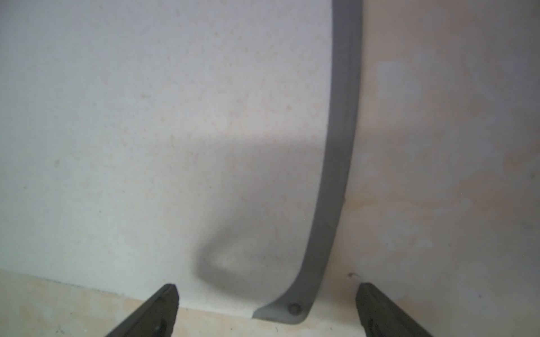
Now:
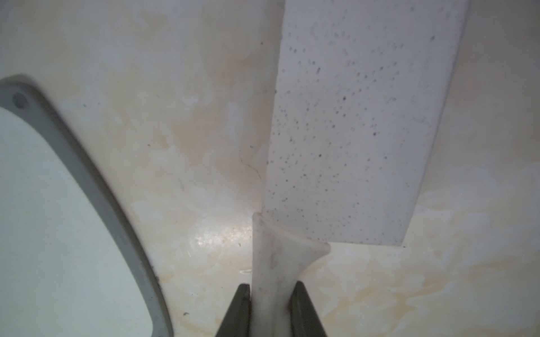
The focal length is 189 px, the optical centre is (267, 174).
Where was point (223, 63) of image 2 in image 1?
out of view
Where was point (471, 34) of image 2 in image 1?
out of view
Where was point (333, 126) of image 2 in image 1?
out of view
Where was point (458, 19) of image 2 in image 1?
out of view
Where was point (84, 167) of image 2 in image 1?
out of view
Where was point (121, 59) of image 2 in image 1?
out of view
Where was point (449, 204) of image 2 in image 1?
out of view
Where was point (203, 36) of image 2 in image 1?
out of view
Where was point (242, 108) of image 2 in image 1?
out of view
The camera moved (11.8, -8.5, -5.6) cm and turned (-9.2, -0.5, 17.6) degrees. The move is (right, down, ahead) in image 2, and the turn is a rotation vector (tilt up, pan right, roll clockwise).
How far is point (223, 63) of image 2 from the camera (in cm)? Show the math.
Match in image 1: out of view, so can't triangulate
Estimated depth: about 8.6 cm
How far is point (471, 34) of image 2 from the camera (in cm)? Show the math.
Match in image 1: out of view, so can't triangulate
Estimated depth: about 7.5 cm
